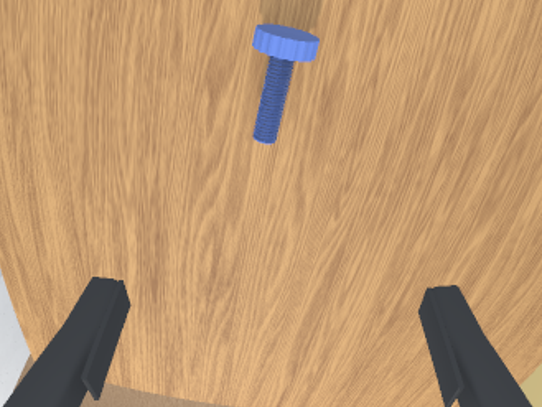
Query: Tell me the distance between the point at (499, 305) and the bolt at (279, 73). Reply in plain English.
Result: That's roughly 43.2 centimeters.
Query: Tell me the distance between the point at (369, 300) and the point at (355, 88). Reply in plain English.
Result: That's roughly 26.2 centimeters.
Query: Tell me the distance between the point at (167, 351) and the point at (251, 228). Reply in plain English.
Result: That's roughly 25.8 centimeters.
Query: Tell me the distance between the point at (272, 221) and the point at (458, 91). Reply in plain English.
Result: That's roughly 21.5 centimeters.
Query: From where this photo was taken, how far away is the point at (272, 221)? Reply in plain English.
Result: Approximately 41.1 centimeters.
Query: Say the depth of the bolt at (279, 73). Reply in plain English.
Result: The depth is 29.4 centimeters.
